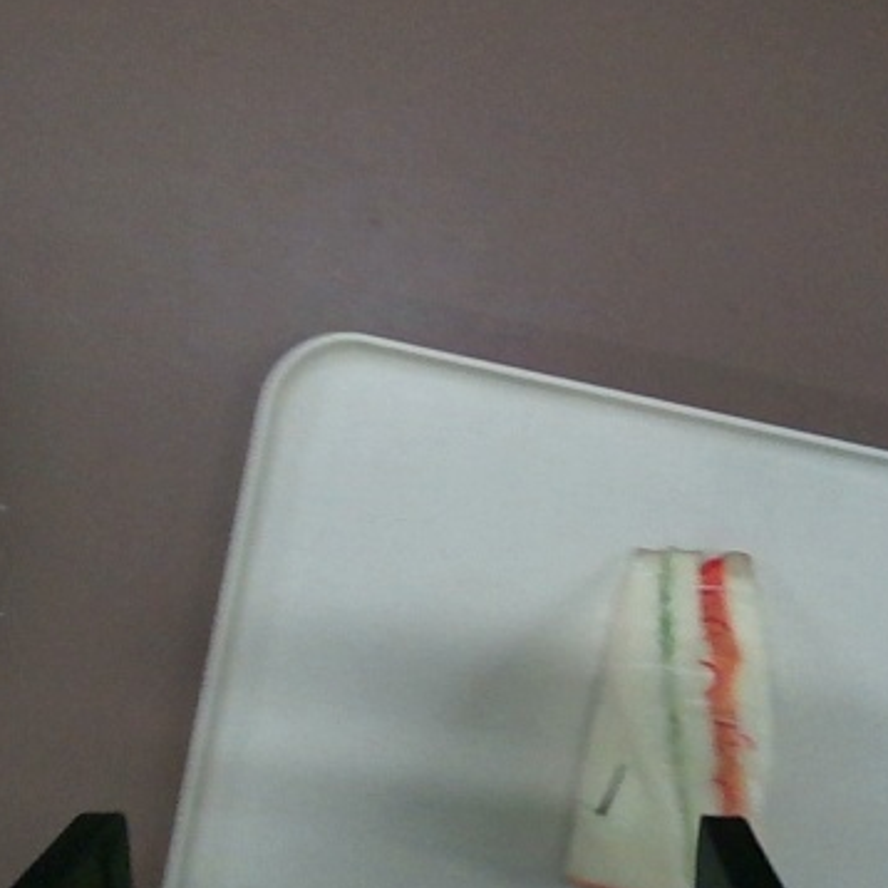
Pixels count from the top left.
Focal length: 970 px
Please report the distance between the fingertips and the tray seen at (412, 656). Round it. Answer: 23 cm
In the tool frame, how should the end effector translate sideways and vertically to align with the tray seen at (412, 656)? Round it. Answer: Left: 2 cm and down: 4 cm
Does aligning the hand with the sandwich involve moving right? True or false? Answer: True
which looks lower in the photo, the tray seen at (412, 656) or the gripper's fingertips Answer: The gripper's fingertips
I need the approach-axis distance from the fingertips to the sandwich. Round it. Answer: 19 cm
